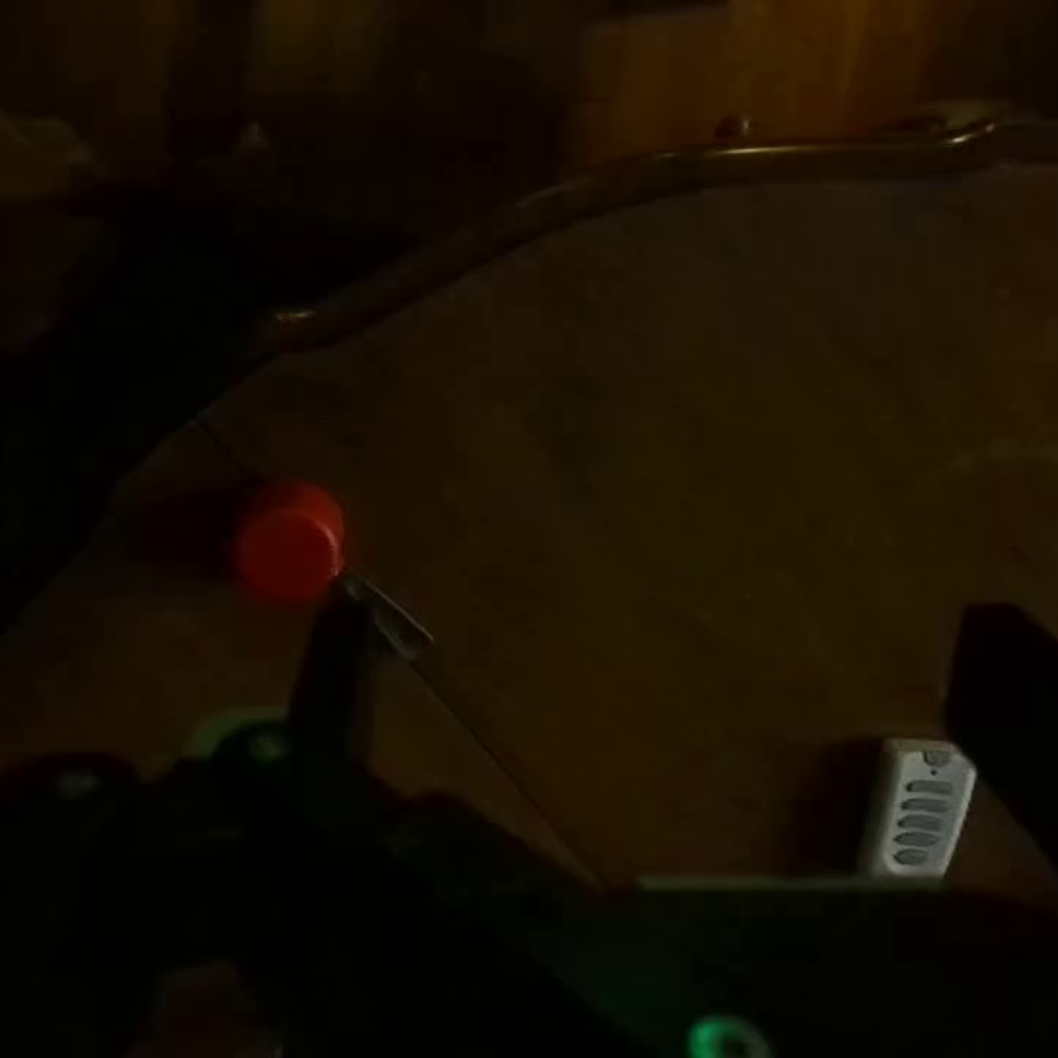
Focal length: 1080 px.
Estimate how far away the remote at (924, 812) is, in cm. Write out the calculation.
True size ≈ 5.1 cm
Edges: (873, 802), (963, 821)
Apparent size = √((963 - 873)² + (821 - 802)²) = 92 px
Depth = focal length × true size / apparent size = 1080 × 5.1 / 92 = 59.9 cm
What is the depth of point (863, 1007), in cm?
8.2
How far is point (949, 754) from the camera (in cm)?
59.4
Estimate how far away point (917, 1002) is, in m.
0.082
